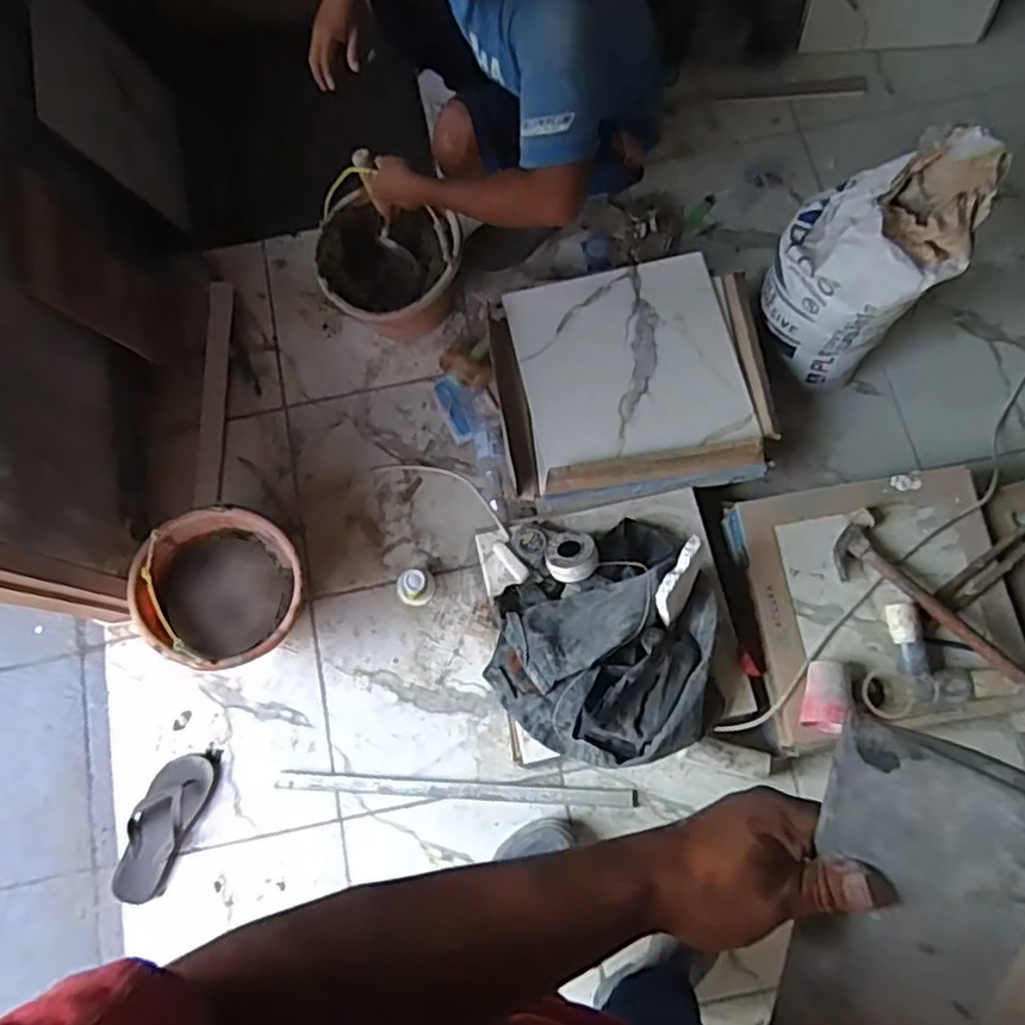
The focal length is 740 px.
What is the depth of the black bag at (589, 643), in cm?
116.9
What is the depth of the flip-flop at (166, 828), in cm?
129.0
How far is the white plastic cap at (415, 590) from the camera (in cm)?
135.3
